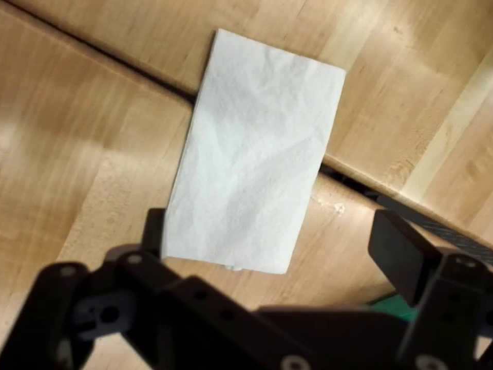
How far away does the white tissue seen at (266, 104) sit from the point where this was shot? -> 234 mm.
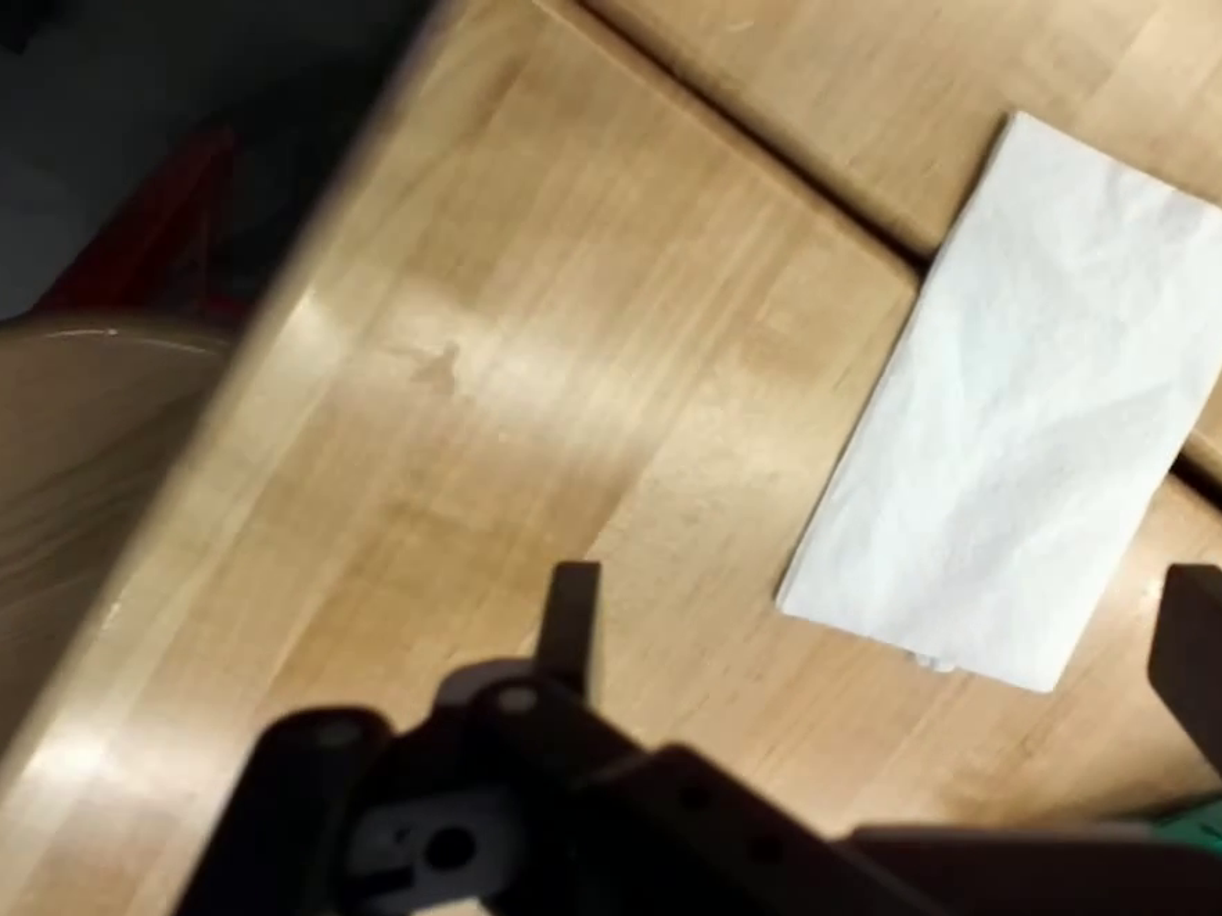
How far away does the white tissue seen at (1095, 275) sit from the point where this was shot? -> 268 mm.
